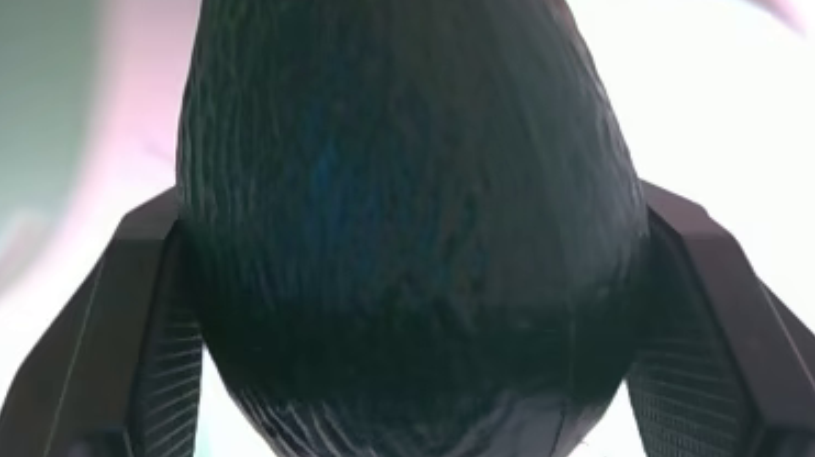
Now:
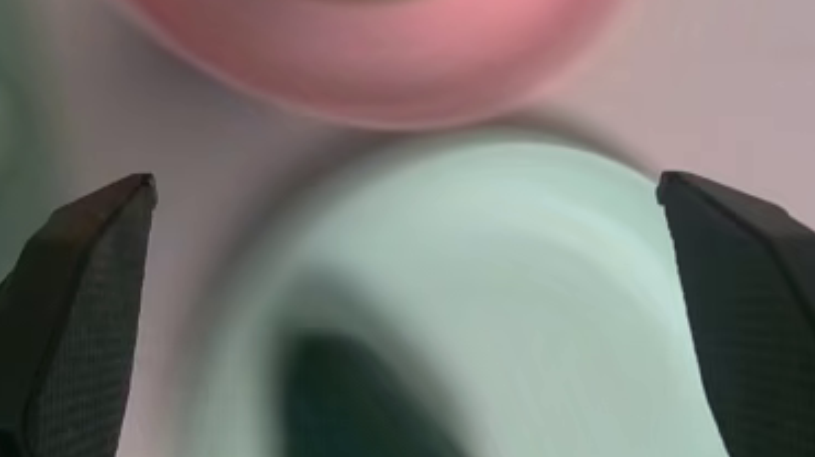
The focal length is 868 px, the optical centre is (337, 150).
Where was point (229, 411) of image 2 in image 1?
hidden
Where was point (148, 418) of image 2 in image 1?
hidden
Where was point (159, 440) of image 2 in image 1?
hidden
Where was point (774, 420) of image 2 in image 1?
on the gripper
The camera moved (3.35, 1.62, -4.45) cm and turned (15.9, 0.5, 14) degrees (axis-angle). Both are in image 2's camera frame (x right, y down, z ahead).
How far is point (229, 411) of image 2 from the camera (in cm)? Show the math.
Match in image 1: hidden, so can't triangulate
Depth by eye ≈ 22.2 cm
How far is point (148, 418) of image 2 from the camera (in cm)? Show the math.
Match in image 1: hidden, so can't triangulate
Depth by eye ≈ 22.0 cm
